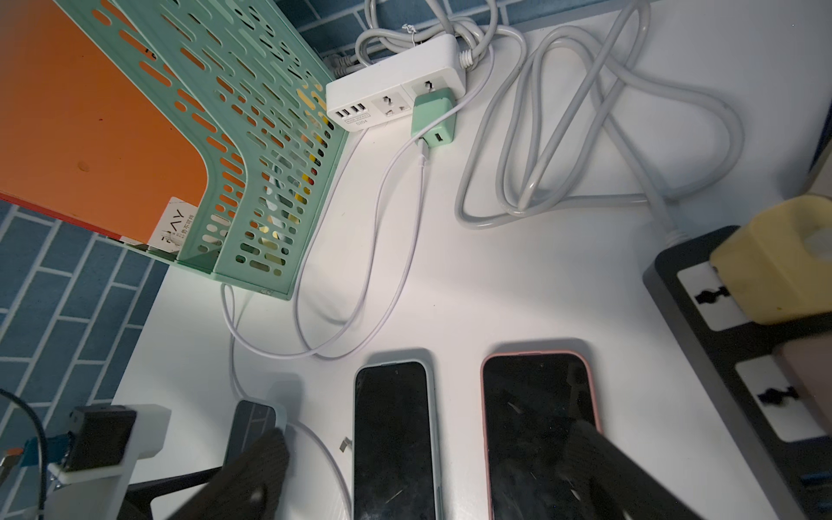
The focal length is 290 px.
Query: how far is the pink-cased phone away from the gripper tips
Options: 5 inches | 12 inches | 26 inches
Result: 5 inches
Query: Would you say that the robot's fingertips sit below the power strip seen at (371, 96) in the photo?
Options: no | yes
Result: yes
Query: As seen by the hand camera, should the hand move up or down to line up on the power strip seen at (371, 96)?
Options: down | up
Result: up
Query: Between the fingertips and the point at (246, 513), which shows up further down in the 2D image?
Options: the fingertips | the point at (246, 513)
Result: the point at (246, 513)
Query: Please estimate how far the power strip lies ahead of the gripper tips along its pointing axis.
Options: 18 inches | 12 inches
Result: 12 inches
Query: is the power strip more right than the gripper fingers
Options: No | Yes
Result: No
